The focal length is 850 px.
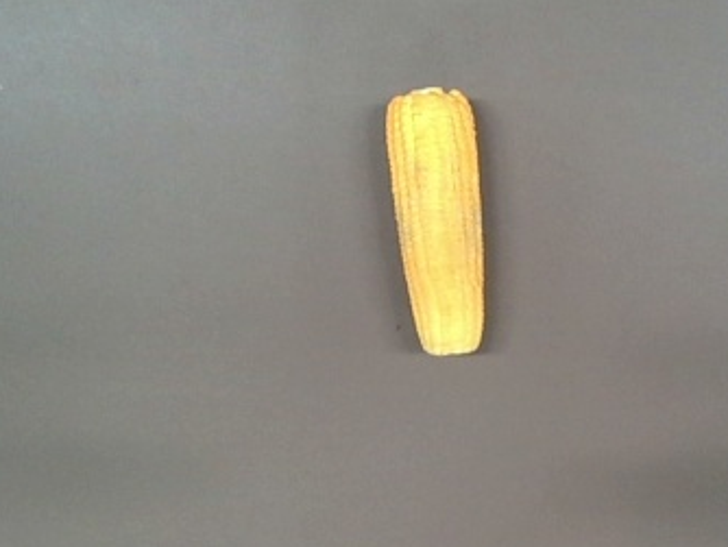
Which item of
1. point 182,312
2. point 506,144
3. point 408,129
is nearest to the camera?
point 408,129

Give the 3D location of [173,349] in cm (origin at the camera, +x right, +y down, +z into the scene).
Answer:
(-12.0, 5.0, 56.1)

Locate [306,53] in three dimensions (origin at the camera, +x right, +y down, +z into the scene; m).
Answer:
(-0.032, -0.128, 0.524)

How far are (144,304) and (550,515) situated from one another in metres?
0.298

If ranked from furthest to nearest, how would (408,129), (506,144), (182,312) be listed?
(182,312) > (506,144) > (408,129)

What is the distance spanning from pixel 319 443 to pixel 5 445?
0.683 ft

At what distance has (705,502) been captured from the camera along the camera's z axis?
0.531 meters

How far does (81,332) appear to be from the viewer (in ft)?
1.861

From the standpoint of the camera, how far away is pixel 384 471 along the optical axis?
1.823 ft

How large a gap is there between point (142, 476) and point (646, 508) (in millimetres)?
339

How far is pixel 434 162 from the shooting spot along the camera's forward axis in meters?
0.479

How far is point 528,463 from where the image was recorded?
1.779 ft

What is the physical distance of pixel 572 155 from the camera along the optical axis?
512mm

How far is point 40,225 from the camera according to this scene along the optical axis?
0.560 m

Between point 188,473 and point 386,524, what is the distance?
0.447 feet

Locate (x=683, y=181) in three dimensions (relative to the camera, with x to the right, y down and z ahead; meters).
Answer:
(0.196, -0.057, 0.505)

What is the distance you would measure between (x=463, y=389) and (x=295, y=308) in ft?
0.389

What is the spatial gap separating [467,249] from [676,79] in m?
0.163

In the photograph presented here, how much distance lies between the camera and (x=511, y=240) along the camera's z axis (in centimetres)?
52.4

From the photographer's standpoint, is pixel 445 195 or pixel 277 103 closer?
pixel 445 195

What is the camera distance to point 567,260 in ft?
1.708

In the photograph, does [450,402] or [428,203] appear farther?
[450,402]
